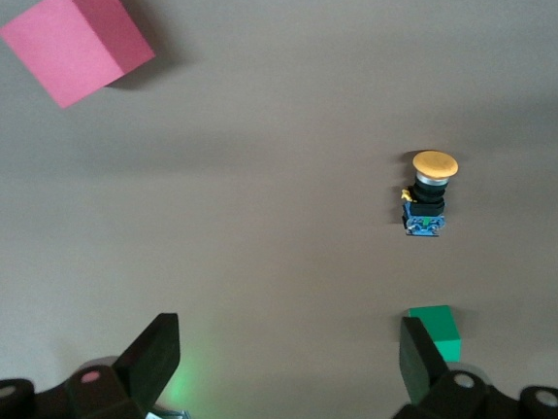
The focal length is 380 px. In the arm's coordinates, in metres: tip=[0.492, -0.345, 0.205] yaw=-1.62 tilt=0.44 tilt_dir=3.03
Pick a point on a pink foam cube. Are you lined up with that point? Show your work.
Pink foam cube: at (79, 42)
Going straight down, the gripper lands at: (307, 146)
Error right in the image ≈ -0.147 m
Error up in the image ≈ 0.102 m
Image right, in the arm's axes = (cos(yaw), sin(yaw)) = (cos(-1.62), sin(-1.62)) = (-0.049, -0.999)
Image up, in the arm's axes = (-sin(yaw), cos(yaw)) = (0.999, -0.049)
Move = error right × image right + error up × image up = -0.147 × (-0.049, -0.999) + 0.102 × (0.999, -0.049) = (0.109, 0.142) m
New position = tip + move = (0.492, -0.345) + (0.109, 0.142) = (0.601, -0.203) m
Distance to move = √(0.109² + 0.142²) = 0.179 m
Lined up (within 0.02 m)? 0.179 ≥ 0.02, so no
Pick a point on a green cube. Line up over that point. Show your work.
Green cube: at (437, 317)
Going straight down, the gripper lands at: (307, 146)
Error right in the image ≈ 0.148 m
Error up in the image ≈ -0.216 m
Image right, in the arm's axes = (cos(yaw), sin(yaw)) = (cos(-1.62), sin(-1.62)) = (-0.049, -0.999)
Image up, in the arm's axes = (-sin(yaw), cos(yaw)) = (0.999, -0.049)
Move = error right × image right + error up × image up = 0.148 × (-0.049, -0.999) + (-0.216) × (0.999, -0.049) = (-0.223, -0.137) m
New position = tip + move = (0.492, -0.345) + (-0.223, -0.137) = (0.269, -0.482) m
Distance to move = √((-0.223)² + (-0.137)²) = 0.262 m
Lined up to begin with (within 0.02 m)? 0.262 ≥ 0.02, so no
